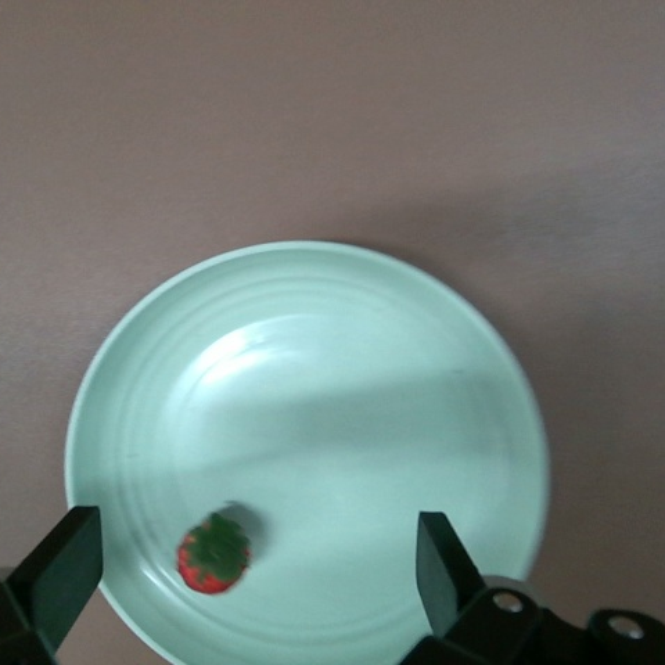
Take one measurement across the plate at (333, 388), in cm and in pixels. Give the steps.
Actual size ≈ 19.7 cm
Edge pixels: (65, 453), (546, 453)
Size in the image = 546 - 65 = 481 px
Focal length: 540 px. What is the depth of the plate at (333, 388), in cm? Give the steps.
Distance = focal length × actual size / size in the image = 540 × 19.7 / 481 = 22.1 cm
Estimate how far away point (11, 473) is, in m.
0.256
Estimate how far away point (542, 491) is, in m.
0.215
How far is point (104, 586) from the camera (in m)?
0.231
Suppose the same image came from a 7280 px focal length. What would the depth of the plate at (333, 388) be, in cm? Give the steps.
Distance = focal length × actual size / size in the image = 7280 × 19.7 / 481 = 298.2 cm
